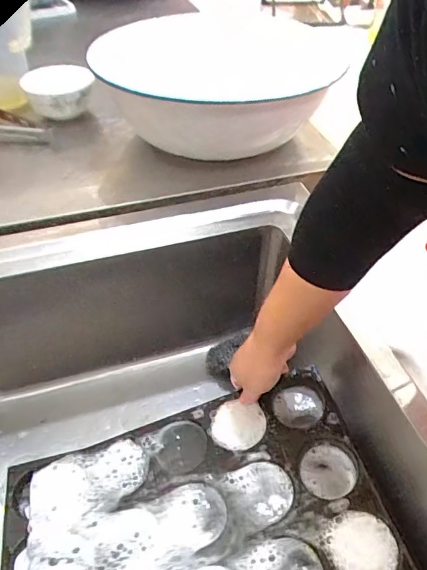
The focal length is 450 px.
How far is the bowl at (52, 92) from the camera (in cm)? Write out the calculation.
Edge pixels: (19, 81), (95, 81)
Actual size ≈ 13.8 cm
Size in the image = 95 - 19 = 76 px
Distance = focal length × actual size / size in the image = 450 × 13.8 / 76 = 81.7 cm
